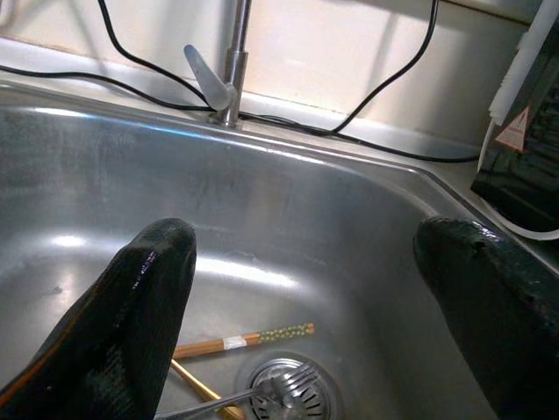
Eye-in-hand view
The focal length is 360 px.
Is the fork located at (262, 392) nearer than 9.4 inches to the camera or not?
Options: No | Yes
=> No
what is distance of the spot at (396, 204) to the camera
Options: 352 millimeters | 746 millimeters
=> 352 millimeters
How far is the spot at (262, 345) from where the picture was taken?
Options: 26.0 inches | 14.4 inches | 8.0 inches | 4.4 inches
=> 14.4 inches
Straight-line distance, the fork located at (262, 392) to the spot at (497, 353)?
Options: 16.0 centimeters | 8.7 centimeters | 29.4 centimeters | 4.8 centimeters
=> 29.4 centimeters
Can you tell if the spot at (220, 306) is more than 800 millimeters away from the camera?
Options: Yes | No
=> No
